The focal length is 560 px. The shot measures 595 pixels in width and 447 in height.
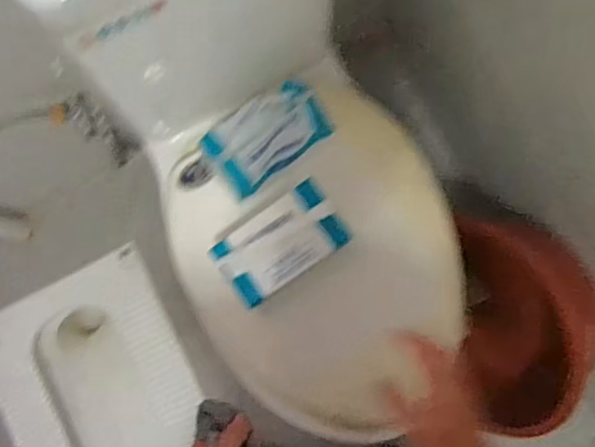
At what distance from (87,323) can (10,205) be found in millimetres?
328

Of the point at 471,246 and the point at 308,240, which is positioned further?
the point at 471,246

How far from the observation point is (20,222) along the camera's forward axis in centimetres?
114.8

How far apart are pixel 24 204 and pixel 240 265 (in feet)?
2.303

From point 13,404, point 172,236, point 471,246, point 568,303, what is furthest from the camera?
point 13,404

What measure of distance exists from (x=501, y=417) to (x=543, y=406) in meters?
0.072

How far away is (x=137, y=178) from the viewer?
4.146ft

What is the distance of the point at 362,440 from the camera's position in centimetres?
68.6

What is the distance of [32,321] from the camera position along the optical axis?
119.8 centimetres

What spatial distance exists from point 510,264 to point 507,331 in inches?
4.32

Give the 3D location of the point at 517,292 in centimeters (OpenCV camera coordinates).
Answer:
(34.8, 11.5, 95.2)

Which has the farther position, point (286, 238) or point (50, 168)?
point (50, 168)

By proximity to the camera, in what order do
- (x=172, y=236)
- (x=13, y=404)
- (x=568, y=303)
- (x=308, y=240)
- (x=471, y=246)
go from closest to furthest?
(x=308, y=240), (x=172, y=236), (x=568, y=303), (x=471, y=246), (x=13, y=404)

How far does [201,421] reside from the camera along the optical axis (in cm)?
53.0

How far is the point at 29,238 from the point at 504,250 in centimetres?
95.1

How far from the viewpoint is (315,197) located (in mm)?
676

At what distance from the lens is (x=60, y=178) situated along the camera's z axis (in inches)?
46.29

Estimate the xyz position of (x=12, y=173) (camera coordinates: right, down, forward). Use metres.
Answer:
(-0.588, -0.104, 1.095)

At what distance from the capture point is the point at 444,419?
48.7 cm

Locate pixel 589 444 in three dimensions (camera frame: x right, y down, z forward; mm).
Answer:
(577, 446, 1176)

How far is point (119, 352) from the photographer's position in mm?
1166

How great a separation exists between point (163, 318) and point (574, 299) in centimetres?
75.6
